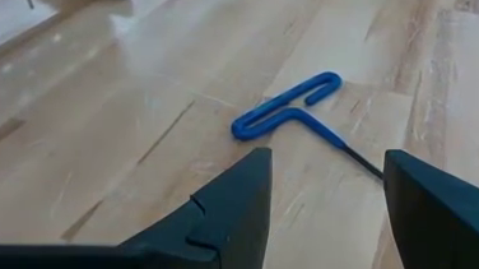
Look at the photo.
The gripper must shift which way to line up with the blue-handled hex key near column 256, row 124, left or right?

left

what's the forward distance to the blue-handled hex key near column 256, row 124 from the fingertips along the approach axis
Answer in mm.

119 millimetres

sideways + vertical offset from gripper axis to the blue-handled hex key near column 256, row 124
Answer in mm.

30 millimetres left; 39 millimetres down

